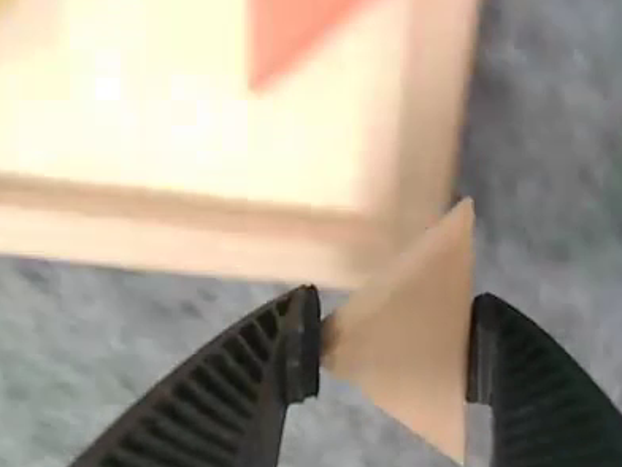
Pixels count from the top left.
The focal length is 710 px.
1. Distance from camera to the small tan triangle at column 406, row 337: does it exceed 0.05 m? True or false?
True
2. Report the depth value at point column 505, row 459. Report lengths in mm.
Around 88 mm
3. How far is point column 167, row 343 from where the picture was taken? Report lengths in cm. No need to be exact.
Around 16 cm
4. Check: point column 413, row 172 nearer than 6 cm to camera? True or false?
False
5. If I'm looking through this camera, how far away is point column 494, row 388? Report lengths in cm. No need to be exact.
Around 10 cm
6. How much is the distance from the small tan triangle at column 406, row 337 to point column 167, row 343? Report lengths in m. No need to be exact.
Around 0.06 m
